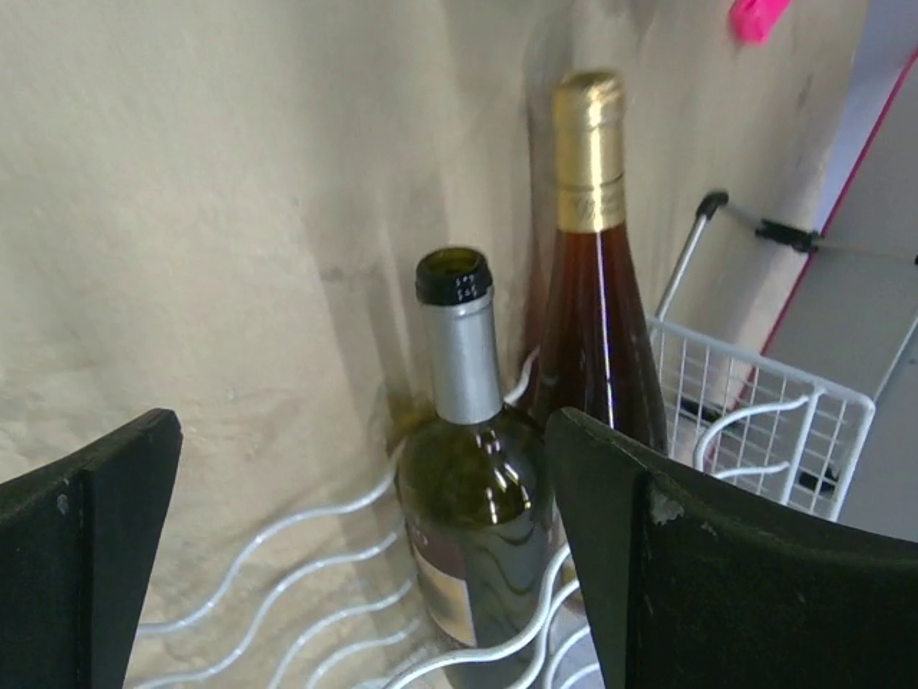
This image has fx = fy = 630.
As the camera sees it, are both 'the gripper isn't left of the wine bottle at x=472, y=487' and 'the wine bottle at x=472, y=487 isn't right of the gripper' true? no
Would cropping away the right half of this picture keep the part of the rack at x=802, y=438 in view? no
